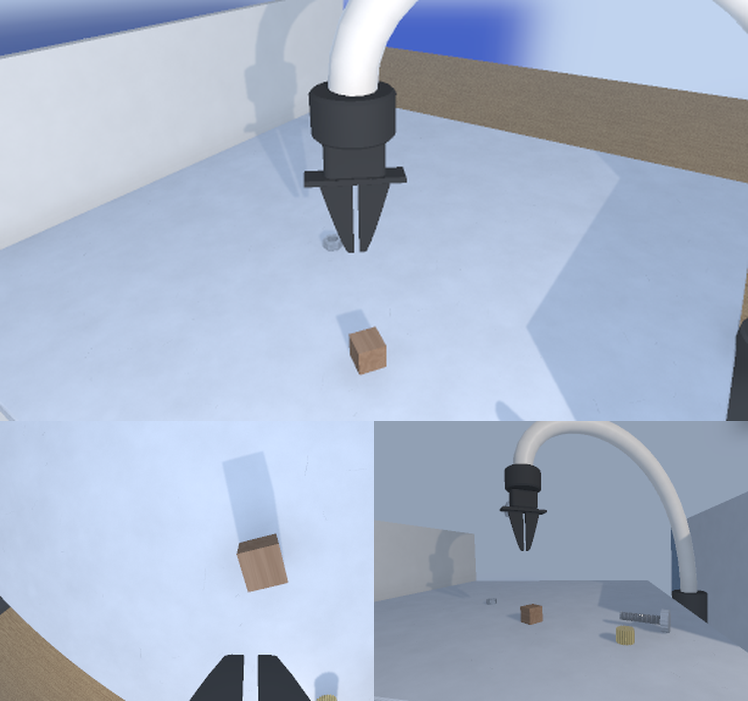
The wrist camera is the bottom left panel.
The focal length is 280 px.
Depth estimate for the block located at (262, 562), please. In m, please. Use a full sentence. The distance from the camera to the block located at (262, 562) is 0.203 metres.
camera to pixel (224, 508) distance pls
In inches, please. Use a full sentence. The z-distance from the camera to pixel (224, 508) is 9.0 inches.
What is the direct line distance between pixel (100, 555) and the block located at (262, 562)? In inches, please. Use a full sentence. A straight line from pixel (100, 555) to the block located at (262, 562) would be 6.2 inches long.
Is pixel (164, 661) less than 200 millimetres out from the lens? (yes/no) no
